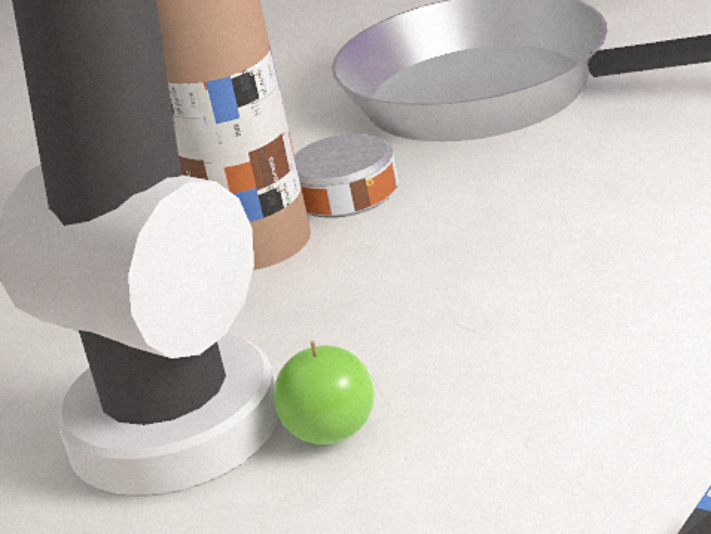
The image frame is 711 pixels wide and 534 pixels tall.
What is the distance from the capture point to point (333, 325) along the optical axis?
1.131m

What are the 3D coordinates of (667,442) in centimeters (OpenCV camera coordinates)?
(18.1, 10.2, 95.0)

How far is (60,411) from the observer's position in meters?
1.033

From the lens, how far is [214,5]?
1.122 m

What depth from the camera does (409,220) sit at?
124.4 centimetres

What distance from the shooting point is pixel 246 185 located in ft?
3.894

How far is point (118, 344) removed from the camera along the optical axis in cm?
97.2

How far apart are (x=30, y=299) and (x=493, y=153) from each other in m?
0.469

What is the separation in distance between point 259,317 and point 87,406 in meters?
0.171

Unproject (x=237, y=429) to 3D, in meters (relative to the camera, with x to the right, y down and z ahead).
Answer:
(-0.072, 0.098, 0.991)

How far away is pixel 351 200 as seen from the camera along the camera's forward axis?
1258mm

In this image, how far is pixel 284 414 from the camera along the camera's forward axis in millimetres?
988

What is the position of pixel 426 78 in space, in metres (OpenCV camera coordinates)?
(0.064, -0.170, 1.468)

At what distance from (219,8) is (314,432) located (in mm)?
319

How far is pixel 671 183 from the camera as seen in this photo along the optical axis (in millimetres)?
1221
